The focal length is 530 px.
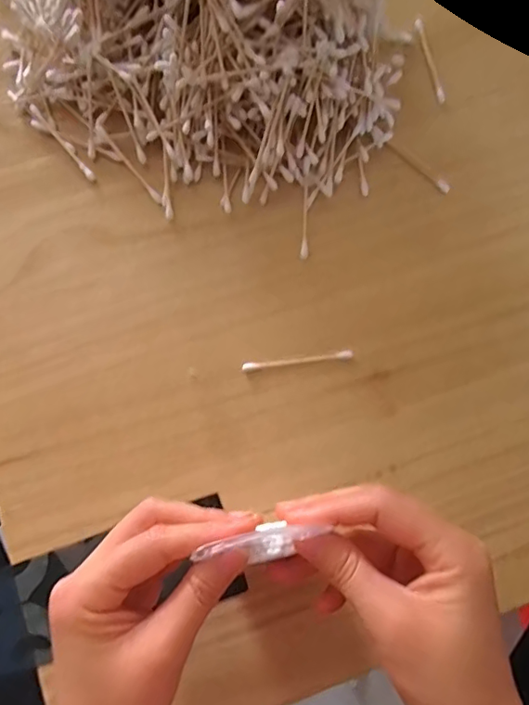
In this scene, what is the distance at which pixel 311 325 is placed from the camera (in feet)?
1.137

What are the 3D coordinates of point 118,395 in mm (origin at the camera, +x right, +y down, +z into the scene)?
(-94, 28, 339)

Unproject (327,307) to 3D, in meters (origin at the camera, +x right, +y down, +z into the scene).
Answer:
(0.041, -0.030, 0.349)

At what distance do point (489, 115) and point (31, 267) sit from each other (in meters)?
0.341

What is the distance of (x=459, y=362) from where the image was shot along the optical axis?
0.341m

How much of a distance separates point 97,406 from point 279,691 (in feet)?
0.654

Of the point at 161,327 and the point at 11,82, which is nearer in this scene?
the point at 161,327

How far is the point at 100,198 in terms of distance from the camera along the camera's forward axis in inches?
14.52

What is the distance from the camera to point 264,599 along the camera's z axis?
31.3cm

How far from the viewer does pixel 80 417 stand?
0.335 m

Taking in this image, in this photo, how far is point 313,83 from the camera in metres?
0.343

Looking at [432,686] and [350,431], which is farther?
[350,431]

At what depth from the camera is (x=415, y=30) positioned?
15.50 inches

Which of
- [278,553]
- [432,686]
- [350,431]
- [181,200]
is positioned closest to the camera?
[432,686]

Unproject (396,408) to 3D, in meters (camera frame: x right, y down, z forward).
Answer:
(0.084, 0.036, 0.335)

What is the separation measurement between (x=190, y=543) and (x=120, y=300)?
17.7 centimetres

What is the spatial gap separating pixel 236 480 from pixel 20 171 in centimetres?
26.5

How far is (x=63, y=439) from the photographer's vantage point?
33.3 cm

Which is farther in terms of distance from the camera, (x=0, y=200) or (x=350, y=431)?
(x=0, y=200)

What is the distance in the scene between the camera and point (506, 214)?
1.186 ft

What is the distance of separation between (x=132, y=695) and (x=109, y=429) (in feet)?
0.504

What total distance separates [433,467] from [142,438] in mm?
183

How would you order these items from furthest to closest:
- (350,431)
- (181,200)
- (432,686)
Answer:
(181,200)
(350,431)
(432,686)
